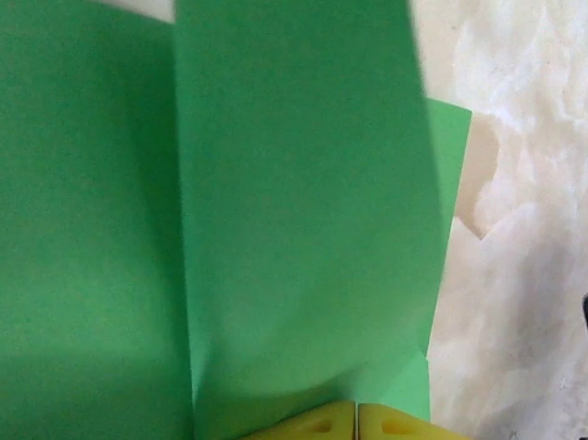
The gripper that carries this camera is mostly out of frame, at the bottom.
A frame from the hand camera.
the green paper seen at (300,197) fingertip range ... 4.9cm
